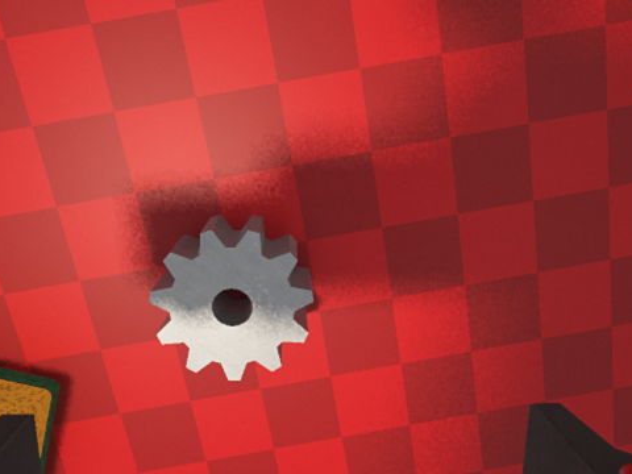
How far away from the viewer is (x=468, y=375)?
0.204 m

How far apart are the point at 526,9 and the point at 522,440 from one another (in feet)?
0.542

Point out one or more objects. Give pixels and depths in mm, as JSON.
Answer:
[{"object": "gear", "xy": [225, 316], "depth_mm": 174}]

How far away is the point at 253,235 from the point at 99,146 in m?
0.063

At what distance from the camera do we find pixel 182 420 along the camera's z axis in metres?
0.203

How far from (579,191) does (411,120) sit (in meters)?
0.068

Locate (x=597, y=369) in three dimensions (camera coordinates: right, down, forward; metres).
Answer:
(0.112, 0.053, 0.206)

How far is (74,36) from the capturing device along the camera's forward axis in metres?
0.165

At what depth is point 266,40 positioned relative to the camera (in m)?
0.168

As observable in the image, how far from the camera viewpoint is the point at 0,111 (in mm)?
170

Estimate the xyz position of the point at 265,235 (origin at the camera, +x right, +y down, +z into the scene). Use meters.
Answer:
(-0.018, -0.001, 0.185)

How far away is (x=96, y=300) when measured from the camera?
0.617ft

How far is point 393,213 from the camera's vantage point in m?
0.186

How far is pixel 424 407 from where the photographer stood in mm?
207

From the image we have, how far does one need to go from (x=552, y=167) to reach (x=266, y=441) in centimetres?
15.1
